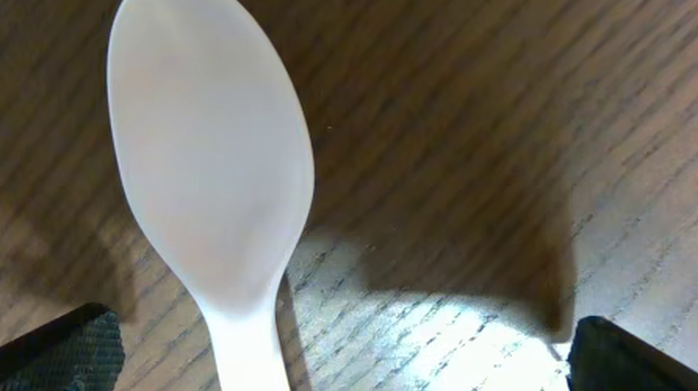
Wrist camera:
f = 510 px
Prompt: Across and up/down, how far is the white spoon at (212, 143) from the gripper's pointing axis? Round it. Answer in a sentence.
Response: To center the white spoon at (212, 143) on the tool axis, the gripper moves 2 centimetres left and 4 centimetres up.

